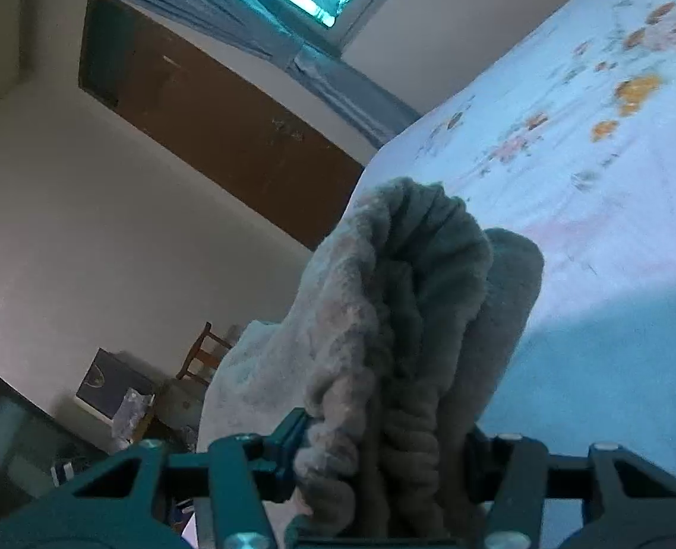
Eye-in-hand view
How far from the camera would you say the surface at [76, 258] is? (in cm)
I'd say 212.4 centimetres.
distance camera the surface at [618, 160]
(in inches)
Its depth is about 14.1 inches.
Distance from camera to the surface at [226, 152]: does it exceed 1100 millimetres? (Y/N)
Y
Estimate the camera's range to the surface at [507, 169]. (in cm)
I'd estimate 57.2 centimetres.
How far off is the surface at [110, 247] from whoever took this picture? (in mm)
The depth is 2234 millimetres.
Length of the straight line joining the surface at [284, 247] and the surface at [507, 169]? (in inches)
About 88.6 inches.
